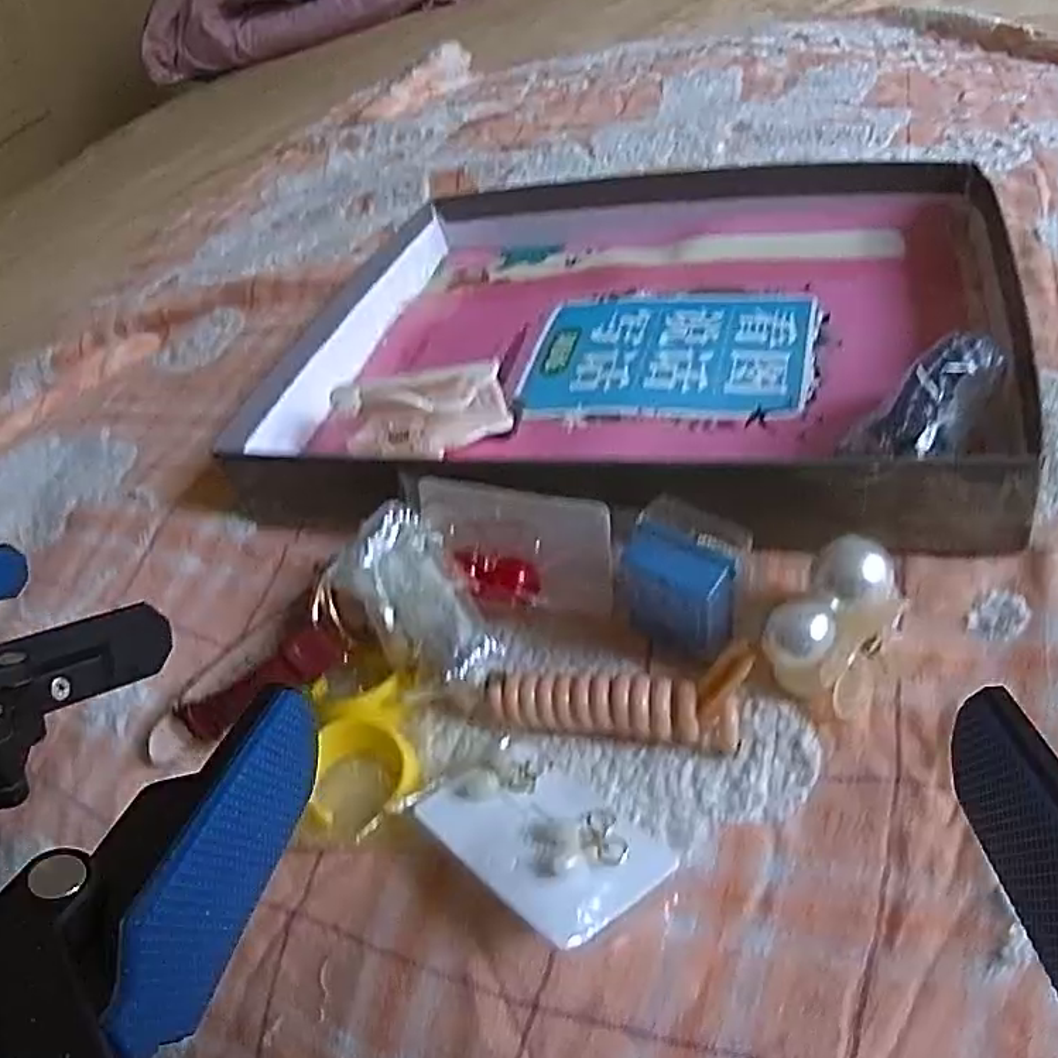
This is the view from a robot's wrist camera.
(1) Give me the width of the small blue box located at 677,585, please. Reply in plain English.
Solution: My estimate is 34 millimetres.
